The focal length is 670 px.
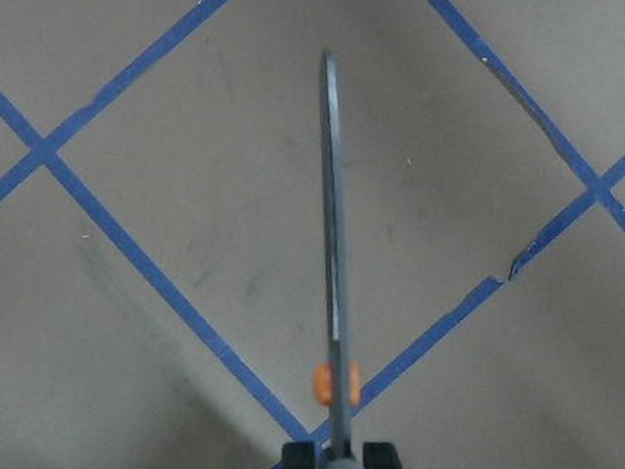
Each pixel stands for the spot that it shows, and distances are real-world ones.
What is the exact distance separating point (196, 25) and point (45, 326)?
0.199 metres

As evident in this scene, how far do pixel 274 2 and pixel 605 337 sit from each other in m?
0.288

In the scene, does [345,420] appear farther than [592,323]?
No

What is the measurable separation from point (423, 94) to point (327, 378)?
0.663 feet

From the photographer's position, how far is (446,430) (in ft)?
1.364

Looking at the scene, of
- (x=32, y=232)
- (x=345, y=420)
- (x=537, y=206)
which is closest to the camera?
(x=345, y=420)

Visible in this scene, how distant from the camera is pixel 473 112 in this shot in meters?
0.411

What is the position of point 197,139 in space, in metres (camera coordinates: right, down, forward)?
(-0.068, -0.056, 0.396)

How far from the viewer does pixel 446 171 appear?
41.0 centimetres

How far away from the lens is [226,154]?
39.8cm

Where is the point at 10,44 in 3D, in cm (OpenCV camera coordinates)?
(-17.5, -11.1, 38.5)

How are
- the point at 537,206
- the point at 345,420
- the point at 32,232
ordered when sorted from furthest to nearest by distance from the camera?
the point at 537,206 → the point at 32,232 → the point at 345,420

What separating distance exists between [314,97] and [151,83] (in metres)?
0.097

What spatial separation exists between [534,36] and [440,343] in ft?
0.638

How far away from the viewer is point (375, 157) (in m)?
0.406

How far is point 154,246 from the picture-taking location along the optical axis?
0.396 meters

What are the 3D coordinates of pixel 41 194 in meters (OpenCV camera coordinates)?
(-0.159, -0.023, 0.389)

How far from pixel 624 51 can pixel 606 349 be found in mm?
183

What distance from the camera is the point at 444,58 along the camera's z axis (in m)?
0.408

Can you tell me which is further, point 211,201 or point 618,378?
point 618,378

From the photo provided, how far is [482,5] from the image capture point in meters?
0.409

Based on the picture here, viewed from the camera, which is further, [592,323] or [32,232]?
[592,323]

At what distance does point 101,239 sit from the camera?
1.290 feet
